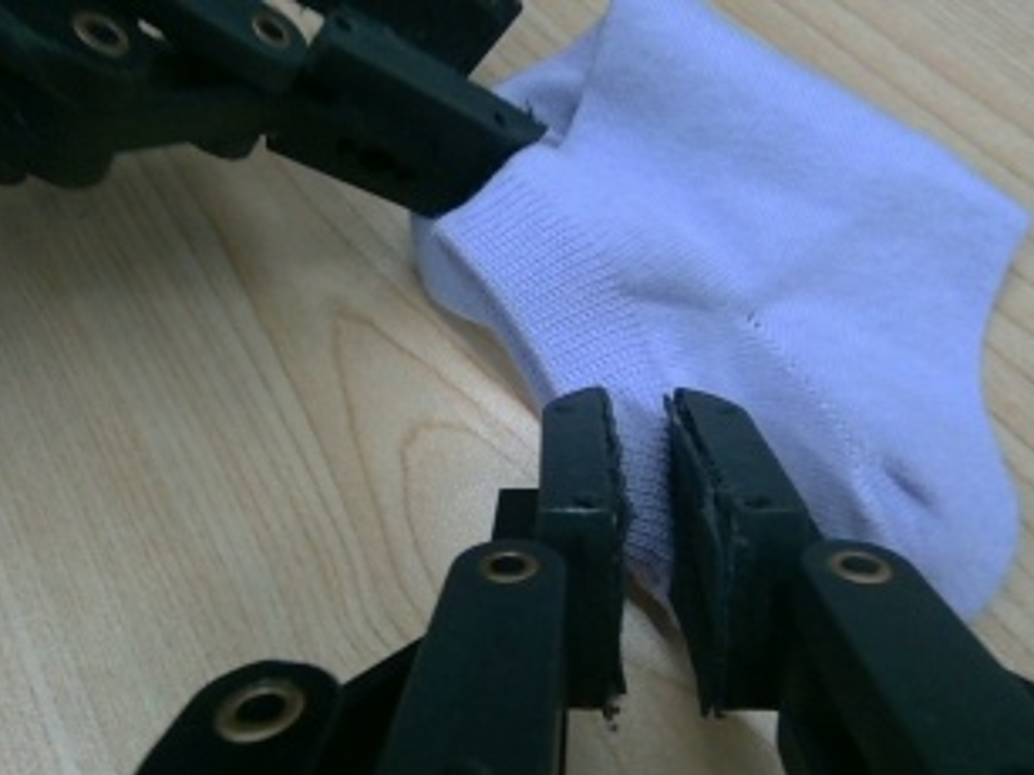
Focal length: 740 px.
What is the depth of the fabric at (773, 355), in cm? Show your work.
Real size: about 8.5 cm
Opposite edges: (490, 185), (1015, 500)
Size in the image = sqrt((1015 - 490)^2 + (500 - 185)^2) = 612 px
Depth = focal length * real size / size in the image = 740 * 8.5 / 612 = 10.3 cm
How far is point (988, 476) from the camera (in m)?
0.095
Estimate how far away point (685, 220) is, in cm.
10.4
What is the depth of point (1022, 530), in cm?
10.6
